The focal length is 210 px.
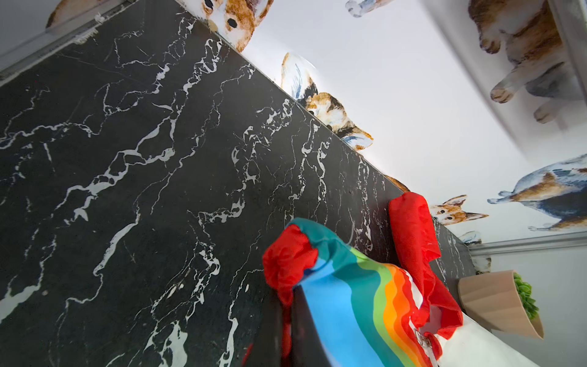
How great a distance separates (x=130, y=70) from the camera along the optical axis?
25.6 cm

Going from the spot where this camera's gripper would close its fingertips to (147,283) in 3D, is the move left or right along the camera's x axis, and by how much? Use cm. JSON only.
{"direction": "left", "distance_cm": 13.5}

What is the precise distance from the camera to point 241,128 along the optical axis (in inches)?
12.83

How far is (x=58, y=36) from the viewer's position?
0.223 metres

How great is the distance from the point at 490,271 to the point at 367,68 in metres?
0.810

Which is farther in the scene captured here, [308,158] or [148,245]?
[308,158]

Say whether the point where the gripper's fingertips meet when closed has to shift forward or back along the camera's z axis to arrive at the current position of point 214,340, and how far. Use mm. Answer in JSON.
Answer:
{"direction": "forward", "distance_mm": 117}

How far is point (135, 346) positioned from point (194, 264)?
0.074m

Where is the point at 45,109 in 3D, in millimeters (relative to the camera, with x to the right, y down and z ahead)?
(-233, -62, 196)

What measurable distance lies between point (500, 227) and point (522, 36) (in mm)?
594

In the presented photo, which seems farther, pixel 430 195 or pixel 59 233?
pixel 430 195

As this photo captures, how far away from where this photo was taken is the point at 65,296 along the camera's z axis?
0.540 feet

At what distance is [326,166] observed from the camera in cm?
42.0

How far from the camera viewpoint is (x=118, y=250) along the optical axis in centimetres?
19.3

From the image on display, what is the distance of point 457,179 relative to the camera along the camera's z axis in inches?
21.79

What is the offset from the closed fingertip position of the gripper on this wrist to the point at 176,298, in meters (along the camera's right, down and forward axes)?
(-0.112, 0.061, 0.111)

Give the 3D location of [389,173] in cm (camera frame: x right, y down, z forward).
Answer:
(28.8, -1.6, 58.5)

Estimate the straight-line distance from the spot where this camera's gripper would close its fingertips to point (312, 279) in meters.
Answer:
0.013

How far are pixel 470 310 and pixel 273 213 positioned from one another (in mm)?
601

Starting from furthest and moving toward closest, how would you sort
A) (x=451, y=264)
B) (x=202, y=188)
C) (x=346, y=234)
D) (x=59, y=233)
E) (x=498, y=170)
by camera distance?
(x=451, y=264)
(x=498, y=170)
(x=346, y=234)
(x=202, y=188)
(x=59, y=233)

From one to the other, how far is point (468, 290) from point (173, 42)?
841 mm

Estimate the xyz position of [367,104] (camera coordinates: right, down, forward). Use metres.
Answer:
(0.174, -0.154, 0.451)

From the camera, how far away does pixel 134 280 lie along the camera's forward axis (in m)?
0.192

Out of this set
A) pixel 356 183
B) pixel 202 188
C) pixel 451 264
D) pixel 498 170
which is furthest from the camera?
pixel 451 264

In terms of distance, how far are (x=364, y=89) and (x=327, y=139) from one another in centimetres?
12.1

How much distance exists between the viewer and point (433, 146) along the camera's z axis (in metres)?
0.493

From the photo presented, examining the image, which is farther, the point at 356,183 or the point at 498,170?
the point at 498,170
